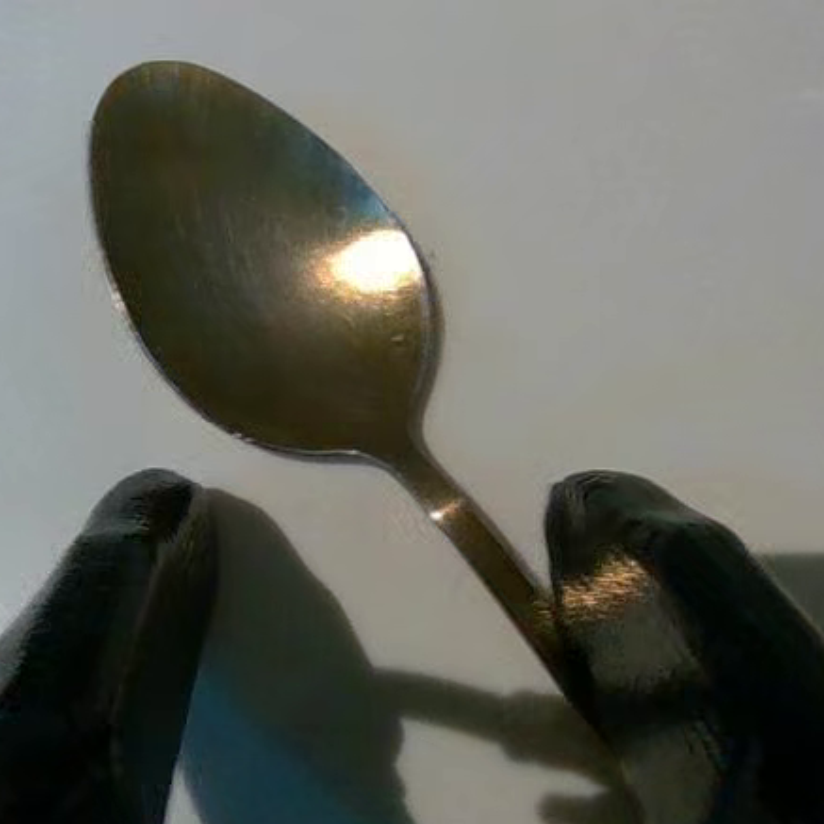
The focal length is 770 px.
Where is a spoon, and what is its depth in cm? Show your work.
Position in the image: (287, 340)
Opposite edges: (251, 442), (427, 266)
Apparent span = sqrt((427 - 251)^2 + (442 - 266)^2) = 249 px
Physical span ≈ 3.8 cm
Depth = focal length * physical span / apparent span = 770 * 3.8 / 249 = 11.8 cm
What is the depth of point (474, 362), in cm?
10.7
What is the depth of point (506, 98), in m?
0.121
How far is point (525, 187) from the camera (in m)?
0.115
